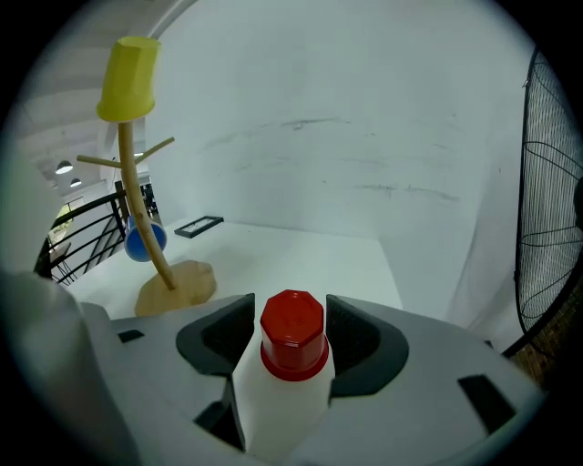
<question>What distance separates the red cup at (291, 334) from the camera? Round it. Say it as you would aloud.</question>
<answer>Nine centimetres.</answer>
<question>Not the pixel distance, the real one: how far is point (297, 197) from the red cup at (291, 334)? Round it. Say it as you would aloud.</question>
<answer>Thirty-three centimetres.</answer>
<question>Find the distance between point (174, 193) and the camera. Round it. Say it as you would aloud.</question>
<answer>Fifty-seven centimetres.</answer>
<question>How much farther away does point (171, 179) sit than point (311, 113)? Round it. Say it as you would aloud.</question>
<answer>Twenty-seven centimetres.</answer>
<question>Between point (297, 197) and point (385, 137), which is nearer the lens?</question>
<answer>Point (385, 137).</answer>
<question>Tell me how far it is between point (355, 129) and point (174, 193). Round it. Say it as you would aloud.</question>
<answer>Eighty-one centimetres.</answer>
